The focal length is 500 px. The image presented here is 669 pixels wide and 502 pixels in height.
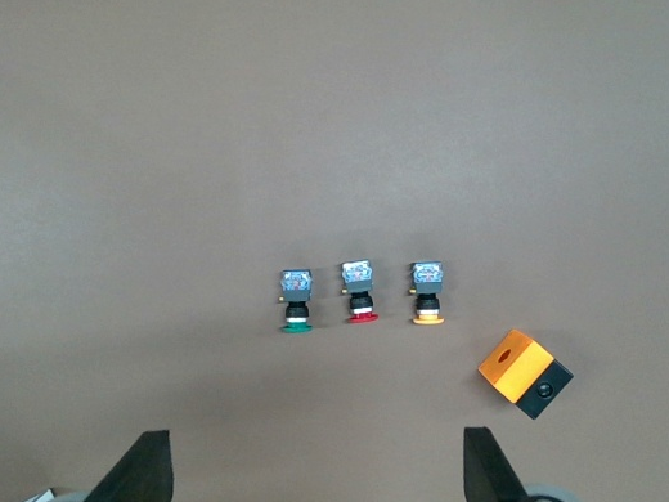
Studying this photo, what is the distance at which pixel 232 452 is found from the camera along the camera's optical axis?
2.154 ft

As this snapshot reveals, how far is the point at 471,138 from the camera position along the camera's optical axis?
628 millimetres

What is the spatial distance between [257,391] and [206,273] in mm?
168

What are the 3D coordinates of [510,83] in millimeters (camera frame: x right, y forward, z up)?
(223, 623, 212)

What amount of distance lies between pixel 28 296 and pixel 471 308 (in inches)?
22.65

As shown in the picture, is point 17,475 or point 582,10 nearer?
point 582,10

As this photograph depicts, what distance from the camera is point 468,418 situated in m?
0.645

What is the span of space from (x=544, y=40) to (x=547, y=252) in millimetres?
269

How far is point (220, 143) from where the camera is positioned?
63.8 cm

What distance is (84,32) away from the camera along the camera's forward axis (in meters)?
0.637

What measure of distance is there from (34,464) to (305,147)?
55.1 cm

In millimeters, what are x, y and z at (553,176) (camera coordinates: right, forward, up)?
(281, 627, 95)

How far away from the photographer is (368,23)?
0.625 metres

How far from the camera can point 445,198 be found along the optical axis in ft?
2.077

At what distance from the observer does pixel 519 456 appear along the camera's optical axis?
64.6 centimetres

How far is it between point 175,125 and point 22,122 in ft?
0.646

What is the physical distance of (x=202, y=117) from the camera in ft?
2.091

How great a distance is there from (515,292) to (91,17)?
642 mm

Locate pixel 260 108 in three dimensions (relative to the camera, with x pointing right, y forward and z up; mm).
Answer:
(-93, 634, 180)
